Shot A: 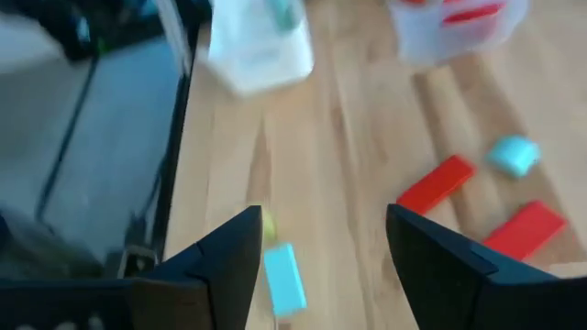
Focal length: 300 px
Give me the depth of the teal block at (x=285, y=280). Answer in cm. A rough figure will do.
approximately 27cm
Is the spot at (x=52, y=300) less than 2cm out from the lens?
no
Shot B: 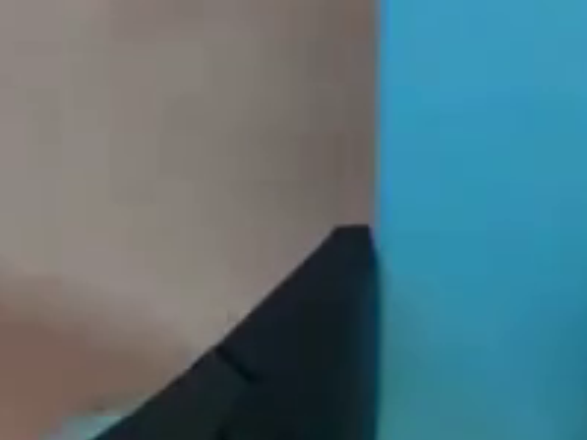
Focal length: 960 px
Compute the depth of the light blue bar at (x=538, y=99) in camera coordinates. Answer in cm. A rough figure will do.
approximately 9cm
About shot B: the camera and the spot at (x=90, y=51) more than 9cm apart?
yes
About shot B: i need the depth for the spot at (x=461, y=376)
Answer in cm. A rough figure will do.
approximately 10cm
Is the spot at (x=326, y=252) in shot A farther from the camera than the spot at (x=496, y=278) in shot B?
yes
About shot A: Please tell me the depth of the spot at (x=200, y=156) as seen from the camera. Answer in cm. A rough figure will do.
approximately 39cm
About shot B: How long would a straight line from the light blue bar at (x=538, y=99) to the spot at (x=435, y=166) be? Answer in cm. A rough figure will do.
approximately 1cm
